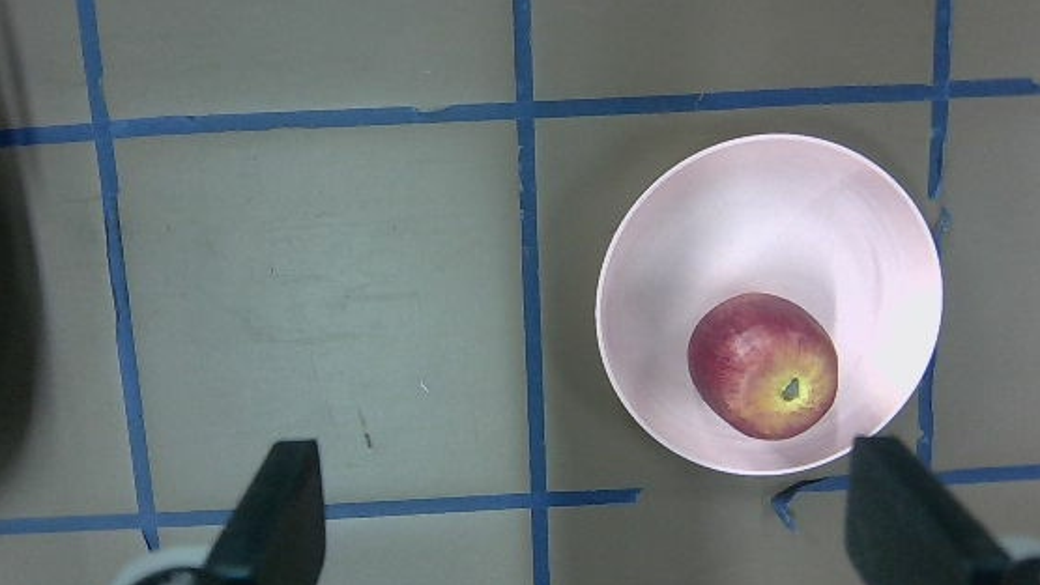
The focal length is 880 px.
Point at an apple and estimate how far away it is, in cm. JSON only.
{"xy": [760, 354], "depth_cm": 45.1}
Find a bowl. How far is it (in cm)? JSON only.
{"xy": [794, 217], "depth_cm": 50.8}
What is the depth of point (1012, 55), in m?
0.501
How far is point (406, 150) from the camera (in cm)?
50.0
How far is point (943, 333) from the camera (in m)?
0.528
